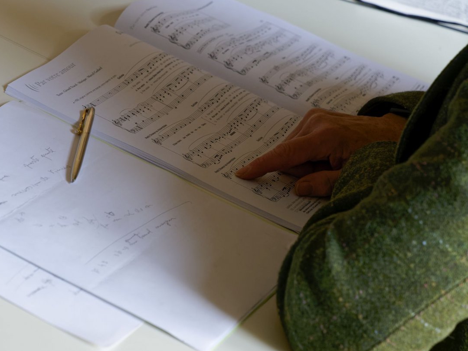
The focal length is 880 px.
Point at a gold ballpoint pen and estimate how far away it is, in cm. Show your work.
Position in the image: (82, 141)
Endpoints: (72, 182), (90, 107)
Apparent size = sqrt((90 - 72)^2 + (182 - 107)^2) = 77 px
True size ≈ 8.5 cm
Depth = focal length * true size / apparent size = 880 * 8.5 / 77 = 97.1 cm
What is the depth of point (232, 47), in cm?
119.7
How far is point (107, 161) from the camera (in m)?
0.960
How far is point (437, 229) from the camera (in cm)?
72.0
